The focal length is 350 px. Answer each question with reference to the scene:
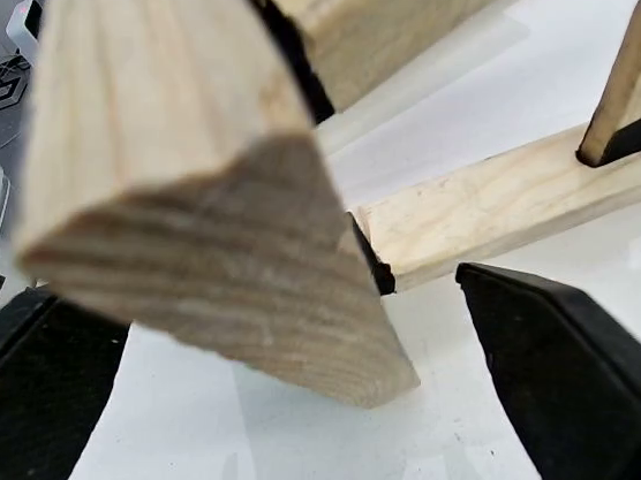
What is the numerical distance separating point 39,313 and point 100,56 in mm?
46

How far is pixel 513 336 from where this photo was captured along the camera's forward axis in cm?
7.6

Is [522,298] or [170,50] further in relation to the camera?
[522,298]

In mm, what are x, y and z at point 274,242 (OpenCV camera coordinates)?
(-7, 0, 56)

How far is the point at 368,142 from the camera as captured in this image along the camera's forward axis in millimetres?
219

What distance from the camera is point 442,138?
20.5 cm

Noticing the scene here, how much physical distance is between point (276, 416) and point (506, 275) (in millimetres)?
111

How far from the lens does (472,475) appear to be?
0.397 feet

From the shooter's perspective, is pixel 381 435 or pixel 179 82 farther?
pixel 381 435

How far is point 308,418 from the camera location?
14.2 cm

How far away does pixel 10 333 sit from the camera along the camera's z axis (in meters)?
0.06

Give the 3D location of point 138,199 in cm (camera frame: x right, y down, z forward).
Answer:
(-2.3, -0.5, 4.4)

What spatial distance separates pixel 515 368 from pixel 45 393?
0.299ft

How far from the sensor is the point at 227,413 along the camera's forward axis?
0.15m

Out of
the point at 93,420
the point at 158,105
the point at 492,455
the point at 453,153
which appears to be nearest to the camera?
the point at 158,105

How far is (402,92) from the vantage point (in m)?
0.23

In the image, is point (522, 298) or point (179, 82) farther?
point (522, 298)

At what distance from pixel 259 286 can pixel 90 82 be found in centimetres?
3.9

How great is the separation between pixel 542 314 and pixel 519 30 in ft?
0.77

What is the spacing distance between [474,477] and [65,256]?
14.0cm

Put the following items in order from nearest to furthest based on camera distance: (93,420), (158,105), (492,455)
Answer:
(158,105) < (93,420) < (492,455)

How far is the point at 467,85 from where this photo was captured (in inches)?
8.64

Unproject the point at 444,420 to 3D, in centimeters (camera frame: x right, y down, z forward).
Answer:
(4.6, 6.7, 13.1)
